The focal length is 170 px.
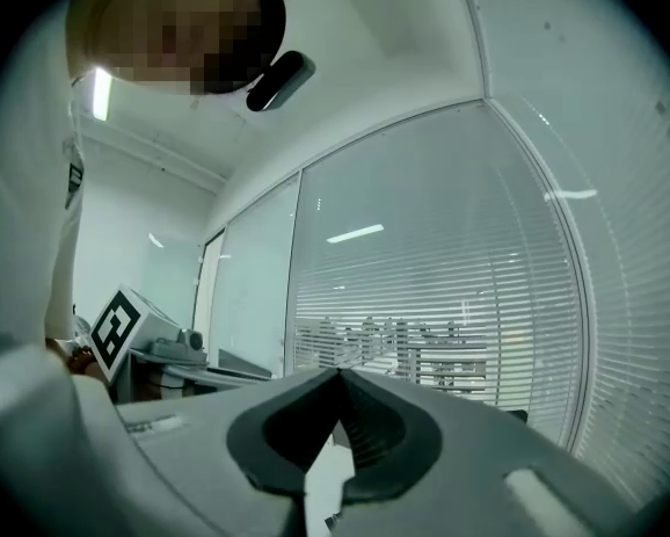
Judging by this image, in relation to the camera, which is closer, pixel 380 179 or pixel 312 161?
pixel 380 179

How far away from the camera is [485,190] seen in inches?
20.10

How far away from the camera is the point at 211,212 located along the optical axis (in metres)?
2.388

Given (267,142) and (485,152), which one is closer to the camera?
(485,152)

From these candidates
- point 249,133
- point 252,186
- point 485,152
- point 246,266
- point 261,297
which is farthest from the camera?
point 249,133

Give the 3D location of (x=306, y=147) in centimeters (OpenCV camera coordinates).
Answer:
(-22.7, -95.8, 125.0)

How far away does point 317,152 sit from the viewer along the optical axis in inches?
45.06

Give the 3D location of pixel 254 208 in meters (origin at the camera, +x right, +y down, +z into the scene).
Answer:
(-0.745, -0.564, 1.522)

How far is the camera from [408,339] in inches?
21.96

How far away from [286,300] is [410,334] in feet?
2.161

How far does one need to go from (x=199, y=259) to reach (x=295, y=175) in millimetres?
2008

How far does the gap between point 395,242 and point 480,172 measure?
45.7cm

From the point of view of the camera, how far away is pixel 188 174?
2.064 metres

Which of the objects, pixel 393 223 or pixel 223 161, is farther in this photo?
pixel 223 161

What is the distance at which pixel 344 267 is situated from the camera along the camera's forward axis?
2.578 ft

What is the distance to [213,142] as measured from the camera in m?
1.953

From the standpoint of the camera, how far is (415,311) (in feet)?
1.875

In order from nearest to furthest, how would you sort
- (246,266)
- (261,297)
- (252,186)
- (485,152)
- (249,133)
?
(485,152) < (261,297) < (246,266) < (252,186) < (249,133)

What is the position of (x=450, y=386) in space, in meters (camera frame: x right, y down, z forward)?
(0.373, 0.378, 0.434)

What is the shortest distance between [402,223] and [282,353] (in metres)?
0.874

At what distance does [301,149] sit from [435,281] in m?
1.400

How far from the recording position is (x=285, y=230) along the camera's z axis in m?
1.122

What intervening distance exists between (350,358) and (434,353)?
12.66 inches
